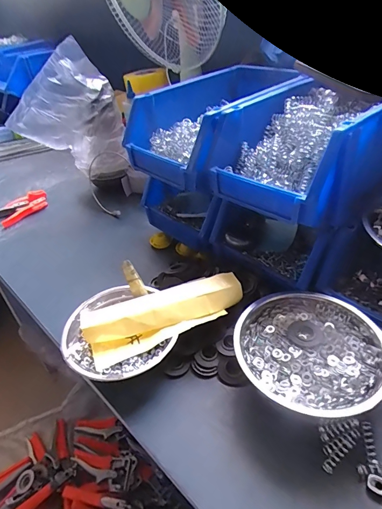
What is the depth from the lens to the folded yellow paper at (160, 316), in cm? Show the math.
Edges: (86, 342), (237, 279)
Physical span parallel to the image plane ≈ 24.2 cm
Span in pixels = √((237 − 86)² + (342 − 279)²) = 164 px
Focal length ≈ 340 px
Distance = focal length × physical span ÷ span in pixels = 340 × 24.2 ÷ 164 = 50.2 cm
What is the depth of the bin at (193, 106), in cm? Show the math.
Edges: (278, 68), (174, 187)
Physical span parallel to the image plane ≈ 29.4 cm
Span in pixels = √((278 − 174)² + (187 − 68)²) = 158 px
Distance = focal length × physical span ÷ span in pixels = 340 × 29.4 ÷ 158 = 63.3 cm
